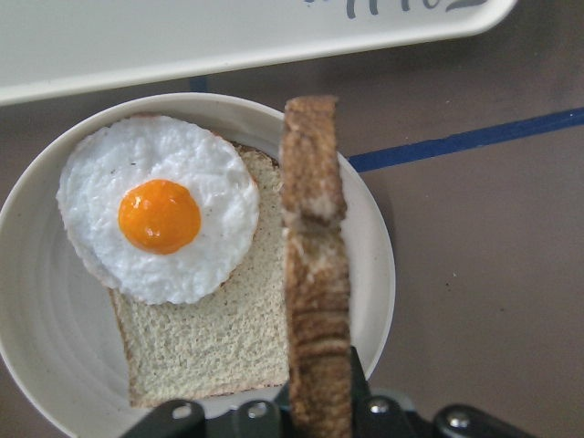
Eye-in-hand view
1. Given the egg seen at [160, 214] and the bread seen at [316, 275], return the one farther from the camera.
the egg
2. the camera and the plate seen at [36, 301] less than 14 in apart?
yes
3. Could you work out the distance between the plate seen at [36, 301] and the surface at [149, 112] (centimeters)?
about 11.0 cm
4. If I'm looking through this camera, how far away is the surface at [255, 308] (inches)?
about 8.7 in
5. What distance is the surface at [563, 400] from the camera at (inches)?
about 11.1 in
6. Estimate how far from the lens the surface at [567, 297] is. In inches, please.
about 10.5 in
